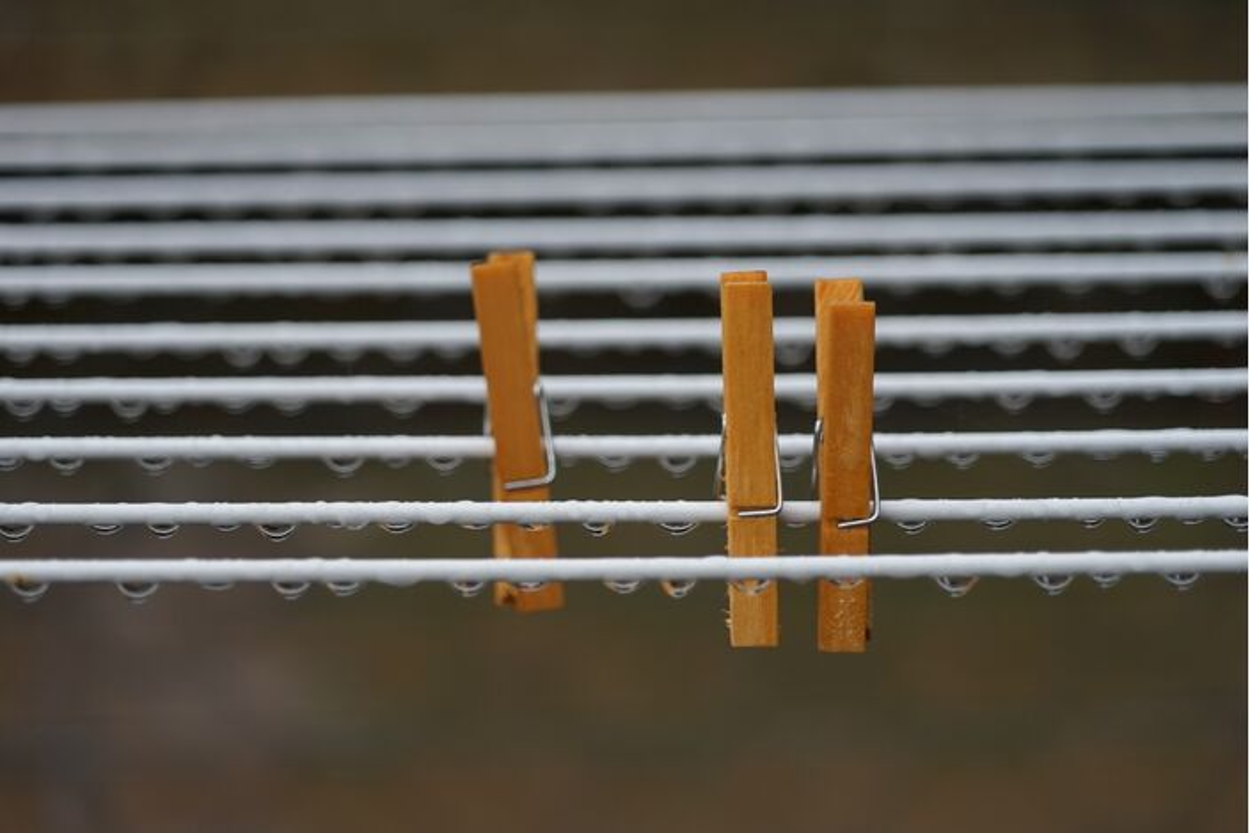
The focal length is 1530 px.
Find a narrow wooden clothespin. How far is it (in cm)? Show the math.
Position in the image: (751, 450)
Edge pixels: (744, 272), (755, 645)
Size in the image = √((755 − 744)² + (645 − 272)²) = 373 px
Actual size ≈ 7.1 cm
Distance = focal length × actual size ÷ size in the image = 1530 × 7.1 ÷ 373 = 29.1 cm
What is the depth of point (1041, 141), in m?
0.435
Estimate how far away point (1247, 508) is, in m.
0.309
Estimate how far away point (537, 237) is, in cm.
41.7
